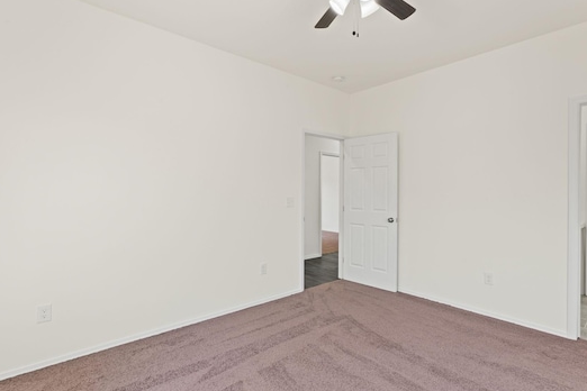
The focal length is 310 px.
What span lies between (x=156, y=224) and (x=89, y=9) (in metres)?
1.79

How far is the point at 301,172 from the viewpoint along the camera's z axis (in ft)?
13.0

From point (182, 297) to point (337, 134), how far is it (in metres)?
2.82

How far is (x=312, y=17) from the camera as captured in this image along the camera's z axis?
2.55 meters

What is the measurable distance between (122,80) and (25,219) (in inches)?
50.2

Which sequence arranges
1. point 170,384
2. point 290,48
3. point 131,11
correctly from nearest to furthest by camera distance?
point 170,384 → point 131,11 → point 290,48

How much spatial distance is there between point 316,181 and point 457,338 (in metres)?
3.79

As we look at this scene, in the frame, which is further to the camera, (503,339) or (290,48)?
(290,48)

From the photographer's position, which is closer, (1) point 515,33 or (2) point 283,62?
(1) point 515,33

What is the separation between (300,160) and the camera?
12.9ft

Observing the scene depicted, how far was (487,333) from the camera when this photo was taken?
2783 mm

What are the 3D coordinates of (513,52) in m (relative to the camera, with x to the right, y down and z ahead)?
(2.14, -1.39, 2.94)

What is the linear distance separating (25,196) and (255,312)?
2.19 m

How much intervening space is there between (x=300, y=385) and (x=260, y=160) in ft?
7.38

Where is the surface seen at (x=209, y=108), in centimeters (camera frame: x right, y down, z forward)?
(-83, -88, 316)

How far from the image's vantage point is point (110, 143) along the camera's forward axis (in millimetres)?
2614

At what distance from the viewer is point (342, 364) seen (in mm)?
2314

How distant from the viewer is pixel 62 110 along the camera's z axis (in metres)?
2.40

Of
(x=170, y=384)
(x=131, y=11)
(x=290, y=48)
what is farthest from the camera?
(x=290, y=48)

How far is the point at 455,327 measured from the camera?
2.90 meters

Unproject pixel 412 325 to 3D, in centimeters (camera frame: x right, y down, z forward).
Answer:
(113, 123, 296)

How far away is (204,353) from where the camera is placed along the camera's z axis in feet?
8.28

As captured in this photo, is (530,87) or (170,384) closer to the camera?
(170,384)
